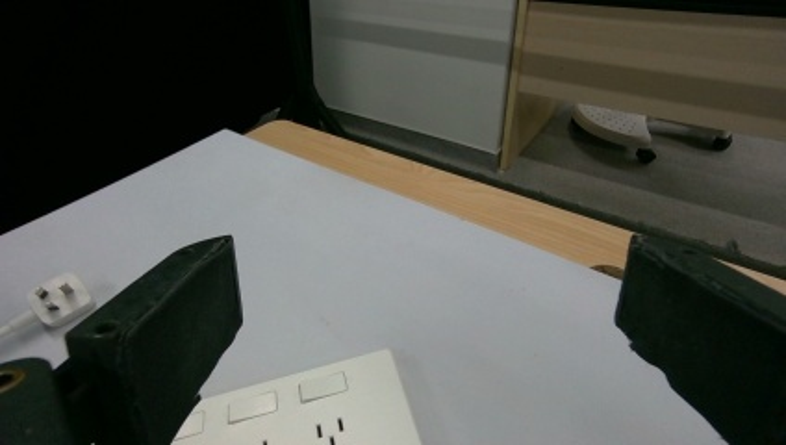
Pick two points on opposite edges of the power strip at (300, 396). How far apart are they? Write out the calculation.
Actual size ≈ 12.4 cm
Edge pixels: (208, 396), (405, 396)
Size in the image = 405 - 208 = 197 px
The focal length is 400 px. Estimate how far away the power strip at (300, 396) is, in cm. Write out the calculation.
Distance = focal length × actual size / size in the image = 400 × 12.4 / 197 = 25.2 cm
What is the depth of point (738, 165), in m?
1.527
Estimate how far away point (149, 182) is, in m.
0.504
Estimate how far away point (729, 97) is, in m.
1.081
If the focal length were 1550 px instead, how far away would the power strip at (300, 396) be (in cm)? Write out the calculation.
Distance = focal length × actual size / size in the image = 1550 × 12.4 / 197 = 97.6 cm
